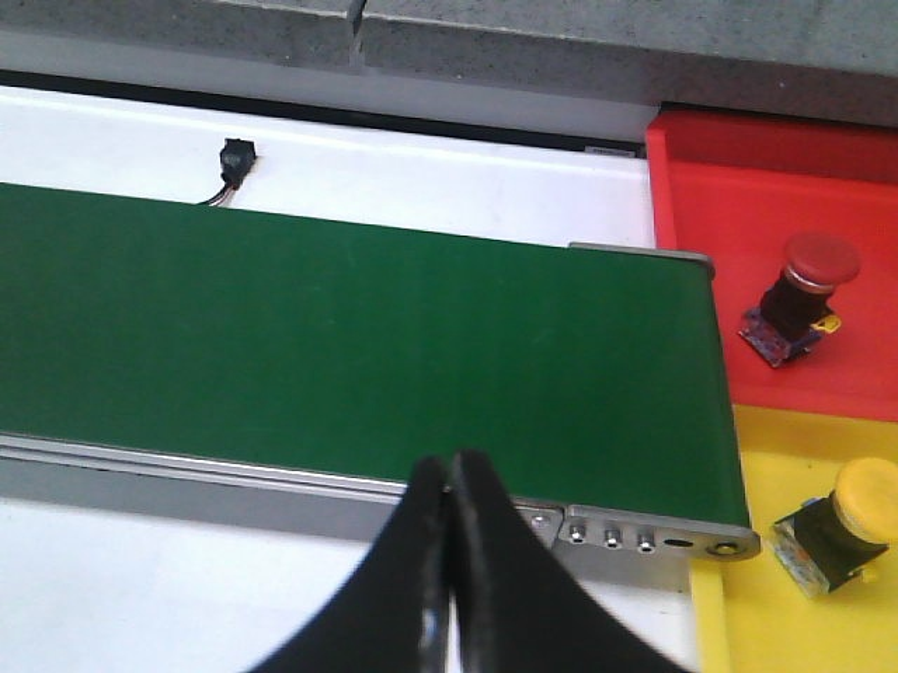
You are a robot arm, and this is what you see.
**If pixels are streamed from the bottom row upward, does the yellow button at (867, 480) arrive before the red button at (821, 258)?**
Yes.

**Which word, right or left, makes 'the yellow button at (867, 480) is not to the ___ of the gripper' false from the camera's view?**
Right.

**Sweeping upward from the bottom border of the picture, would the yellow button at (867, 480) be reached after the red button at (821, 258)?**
No.

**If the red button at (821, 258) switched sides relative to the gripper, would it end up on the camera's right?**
No.

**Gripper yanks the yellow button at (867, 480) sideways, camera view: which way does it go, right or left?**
Left.

